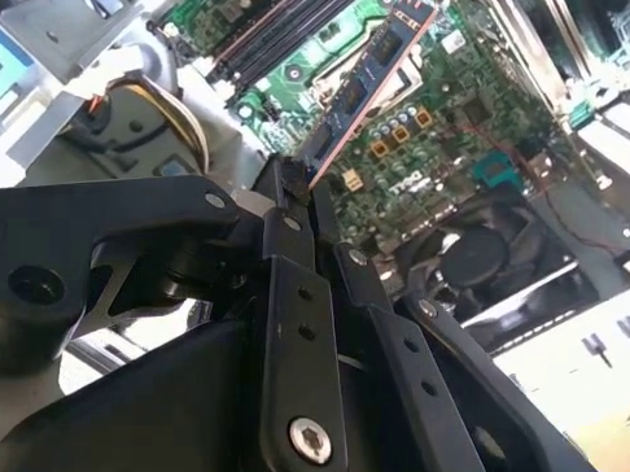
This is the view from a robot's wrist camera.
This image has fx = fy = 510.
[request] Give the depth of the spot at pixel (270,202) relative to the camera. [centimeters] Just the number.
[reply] 13.7
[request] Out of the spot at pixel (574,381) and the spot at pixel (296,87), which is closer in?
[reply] spot at pixel (296,87)
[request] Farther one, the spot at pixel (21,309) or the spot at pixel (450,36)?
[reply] spot at pixel (450,36)
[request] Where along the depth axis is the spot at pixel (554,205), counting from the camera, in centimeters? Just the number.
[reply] 34.5
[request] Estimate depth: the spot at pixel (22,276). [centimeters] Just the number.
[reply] 6.8
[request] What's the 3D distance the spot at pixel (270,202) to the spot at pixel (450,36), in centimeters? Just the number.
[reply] 25.8
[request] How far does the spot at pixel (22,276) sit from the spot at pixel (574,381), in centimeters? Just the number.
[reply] 61.5
